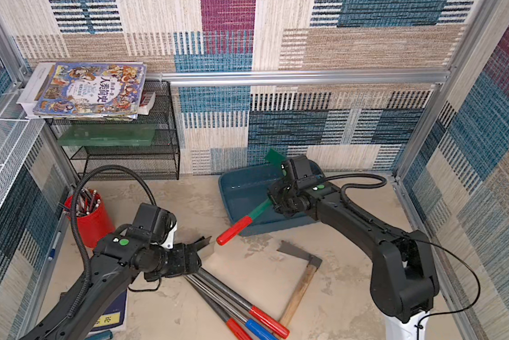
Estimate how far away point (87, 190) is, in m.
0.968
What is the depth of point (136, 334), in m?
0.880
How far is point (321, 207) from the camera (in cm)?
70.0
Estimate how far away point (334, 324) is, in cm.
89.6
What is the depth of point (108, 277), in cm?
52.1
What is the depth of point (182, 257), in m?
0.720
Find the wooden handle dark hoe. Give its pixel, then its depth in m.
(314, 262), 0.982 m
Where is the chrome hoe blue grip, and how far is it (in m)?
(265, 336), 0.821 m
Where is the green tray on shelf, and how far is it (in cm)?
(75, 134), 101.0 cm
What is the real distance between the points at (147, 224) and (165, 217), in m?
0.045
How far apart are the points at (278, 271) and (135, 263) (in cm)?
53.6
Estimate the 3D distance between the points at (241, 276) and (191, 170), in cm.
46.7
